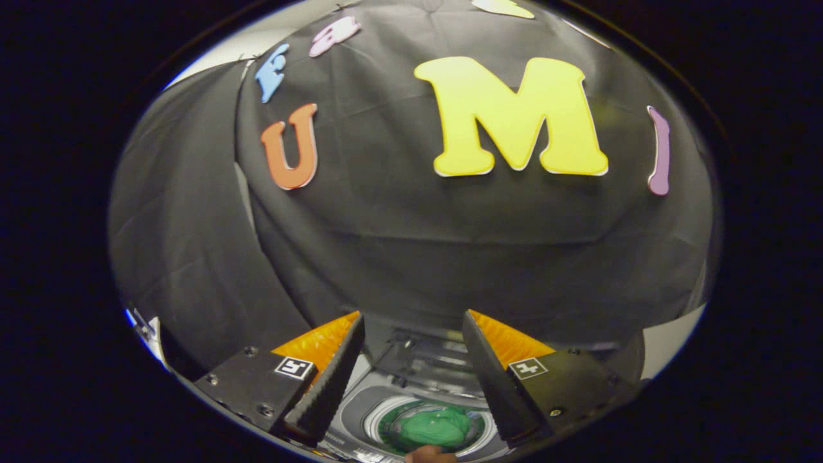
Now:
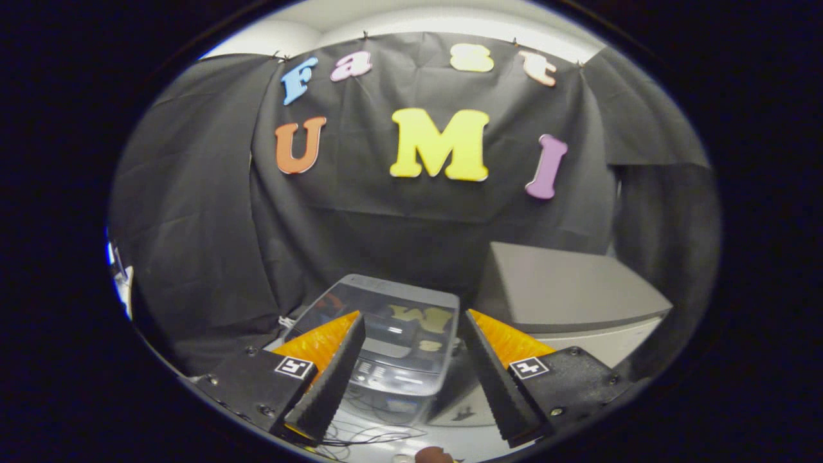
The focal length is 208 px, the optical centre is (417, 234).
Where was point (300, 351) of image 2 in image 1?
on the gripper
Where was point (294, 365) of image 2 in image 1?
on the gripper
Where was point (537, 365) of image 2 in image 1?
on the gripper
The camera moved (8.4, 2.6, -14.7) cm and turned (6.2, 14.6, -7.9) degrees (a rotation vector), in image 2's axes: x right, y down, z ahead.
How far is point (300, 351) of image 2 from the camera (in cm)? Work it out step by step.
In image 1: it moves with the camera, so can't triangulate
Depth by eye ≈ 7.9 cm
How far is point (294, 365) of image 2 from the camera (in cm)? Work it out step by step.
In image 1: it moves with the camera, so can't triangulate
Depth by eye ≈ 5.9 cm
